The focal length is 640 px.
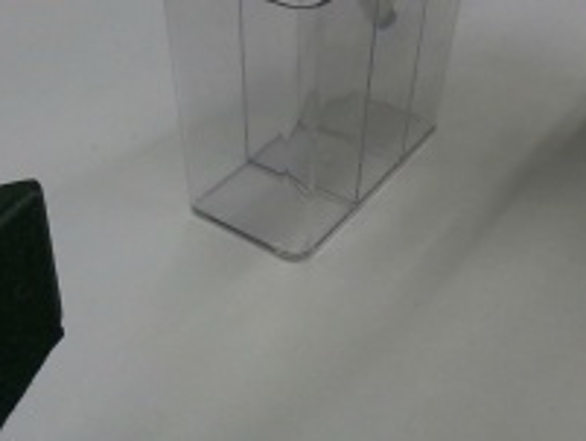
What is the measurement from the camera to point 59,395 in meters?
0.205

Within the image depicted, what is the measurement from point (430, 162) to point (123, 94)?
0.171 meters

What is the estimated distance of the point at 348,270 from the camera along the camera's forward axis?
248 millimetres

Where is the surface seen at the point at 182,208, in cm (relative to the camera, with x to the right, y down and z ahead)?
(-4.8, -0.5, 27.8)

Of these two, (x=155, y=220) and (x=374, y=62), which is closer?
(x=374, y=62)

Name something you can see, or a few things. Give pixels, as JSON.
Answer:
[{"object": "clear box", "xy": [316, 71]}]

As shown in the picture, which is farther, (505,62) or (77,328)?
(505,62)

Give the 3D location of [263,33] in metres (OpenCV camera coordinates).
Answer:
(-0.009, -0.059, 0.202)

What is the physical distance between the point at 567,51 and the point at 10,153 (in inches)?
12.98

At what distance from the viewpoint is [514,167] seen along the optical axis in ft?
0.984

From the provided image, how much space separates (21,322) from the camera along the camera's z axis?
0.242ft

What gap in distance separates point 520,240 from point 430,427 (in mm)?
101

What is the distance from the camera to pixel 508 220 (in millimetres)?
271

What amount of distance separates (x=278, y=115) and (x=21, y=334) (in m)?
0.154

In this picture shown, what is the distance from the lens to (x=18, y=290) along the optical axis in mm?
73

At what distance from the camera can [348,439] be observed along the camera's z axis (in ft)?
0.628

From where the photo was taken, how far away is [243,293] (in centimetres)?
23.9

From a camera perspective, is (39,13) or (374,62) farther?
(39,13)
